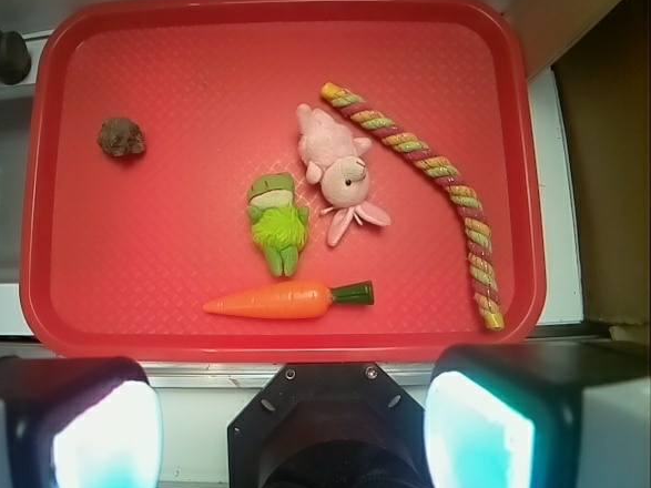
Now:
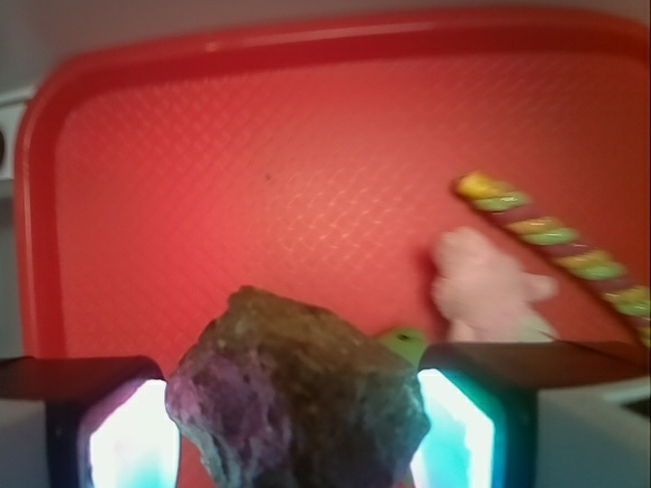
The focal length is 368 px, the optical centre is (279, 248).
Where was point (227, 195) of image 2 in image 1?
[177, 95]
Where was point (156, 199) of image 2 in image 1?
[132, 96]
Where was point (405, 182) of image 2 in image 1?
[289, 91]
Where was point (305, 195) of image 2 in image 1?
[226, 96]
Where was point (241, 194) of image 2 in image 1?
[186, 94]
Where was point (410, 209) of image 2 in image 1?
[291, 106]
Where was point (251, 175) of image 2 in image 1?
[193, 83]
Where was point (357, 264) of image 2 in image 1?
[256, 139]
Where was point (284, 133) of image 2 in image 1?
[216, 60]
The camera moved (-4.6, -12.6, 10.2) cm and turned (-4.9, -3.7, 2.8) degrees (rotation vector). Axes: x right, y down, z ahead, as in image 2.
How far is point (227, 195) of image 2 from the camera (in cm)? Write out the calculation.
In image 1: (177, 95)
Lens distortion: small
With the camera's turn undone = (177, 95) rotated by (4.9, 3.7, -2.8) degrees = (190, 64)
Shift in y = 64 - 195 = -131 px
Pixels from centre = 64 - 248 = -184 px
Depth = (focal length * move down - pixels from centre * move ahead) / shift = (368 * (-12.6) - (-184) * 10.2) / (-131) = (-4636.8 - (-1876.8)) / (-131) = -2760 / (-131) = 21.1 cm
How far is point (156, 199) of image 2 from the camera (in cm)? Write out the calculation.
In image 1: (132, 96)
Lens distortion: small
With the camera's turn undone = (132, 96) rotated by (4.9, 3.7, -2.8) degrees = (146, 69)
Shift in y = 69 - 199 = -130 px
Pixels from centre = 69 - 248 = -179 px
Depth = (focal length * move down - pixels from centre * move ahead) / shift = (368 * (-12.6) - (-179) * 10.2) / (-130) = (-4636.8 - (-1825.8)) / (-130) = -2811 / (-130) = 21.6 cm
